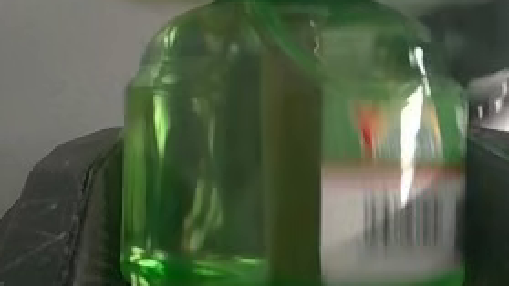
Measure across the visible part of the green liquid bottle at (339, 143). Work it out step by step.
Actual size ≈ 4.0 cm
Endpoints: (124, 138), (463, 146)
Size in pixels = sqrt((463 - 124)^2 + (146 - 138)^2) = 339 px
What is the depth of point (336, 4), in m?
0.08
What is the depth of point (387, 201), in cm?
7.7
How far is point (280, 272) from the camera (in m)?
0.07
